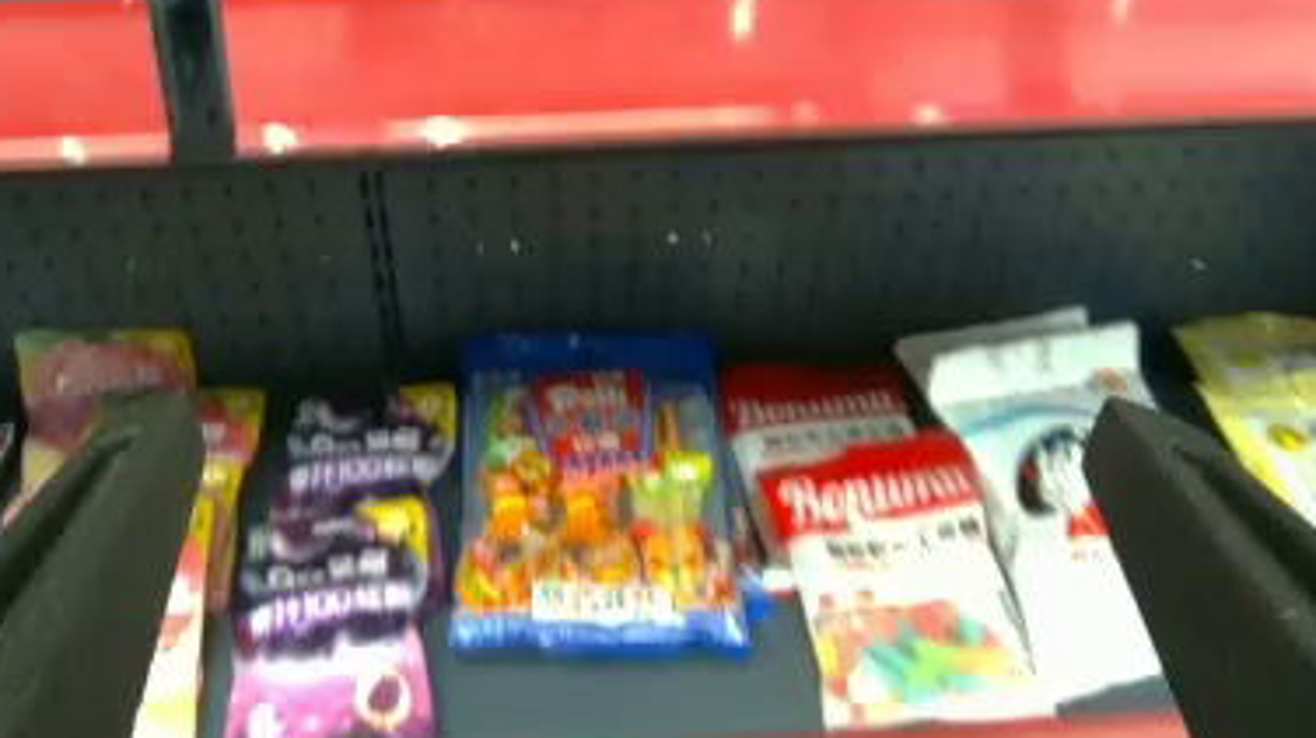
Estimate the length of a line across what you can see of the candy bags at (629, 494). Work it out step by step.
Actual size: about 14.8 cm
Endpoints: (463, 494), (726, 494)
Size in pixels = 726 - 463 = 263 px
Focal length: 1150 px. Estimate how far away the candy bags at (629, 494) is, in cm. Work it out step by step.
Depth = focal length * actual size / size in pixels = 1150 * 14.8 / 263 = 64.7 cm
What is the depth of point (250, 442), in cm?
70.5
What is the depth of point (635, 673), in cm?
60.2
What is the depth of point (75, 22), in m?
0.28
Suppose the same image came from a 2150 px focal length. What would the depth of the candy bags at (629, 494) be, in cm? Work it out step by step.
Depth = focal length * actual size / size in pixels = 2150 * 14.8 / 263 = 121.0 cm
